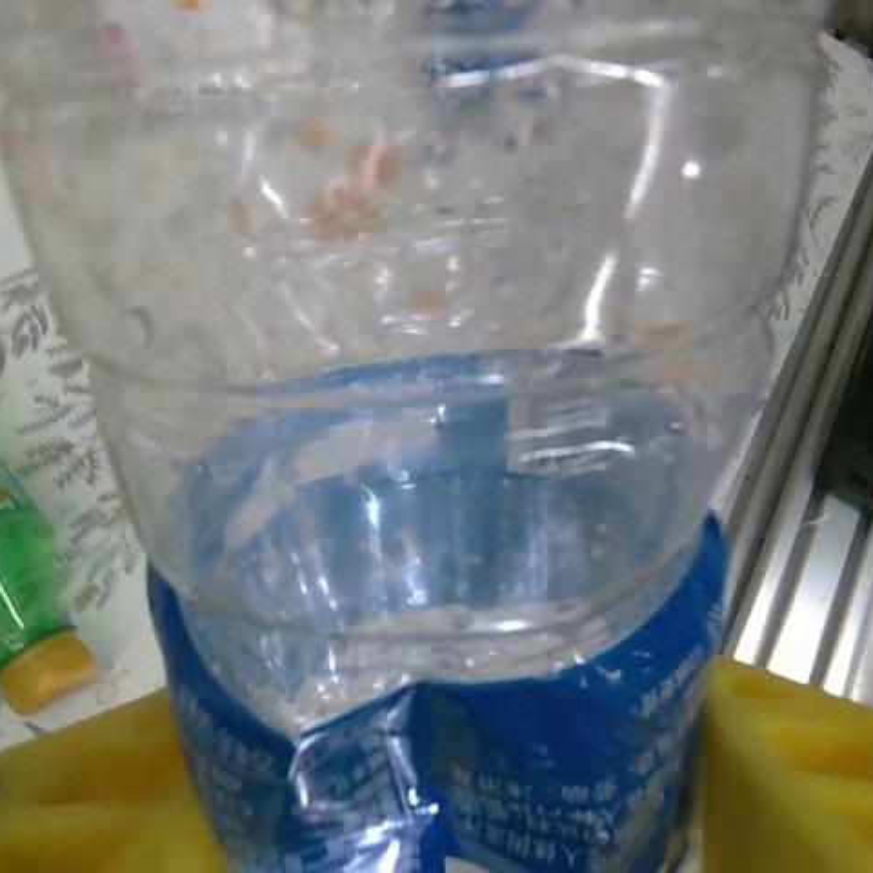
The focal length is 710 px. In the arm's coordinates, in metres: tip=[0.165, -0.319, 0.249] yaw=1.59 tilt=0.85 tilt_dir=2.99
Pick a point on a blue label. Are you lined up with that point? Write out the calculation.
Blue label: at (542, 773)
Going straight down, the gripper lands at: (480, 696)
Error right in the image ≈ -0.006 m (measured parallel to the ground, though from here the point appears right of the landing spot)
Error up in the image ≈ -0.006 m
Image right, in the arm's axes = (cos(yaw), sin(yaw)) = (cos(1.59), sin(1.59)) = (-0.019, 1.000)
Image up, in the arm's axes = (-sin(yaw), cos(yaw)) = (-1.000, -0.019)
Move = error right × image right + error up × image up = -0.006 × (-0.019, 1.000) + (-0.006) × (-1.000, -0.019) = (0.006, -0.006) m
New position = tip + move = (0.165, -0.319) + (0.006, -0.006) = (0.171, -0.325) m
Length of the move = √(0.006² + (-0.006)²) = 0.008 m
Lined up (within 0.02 m)? 0.008 < 0.02, so yes
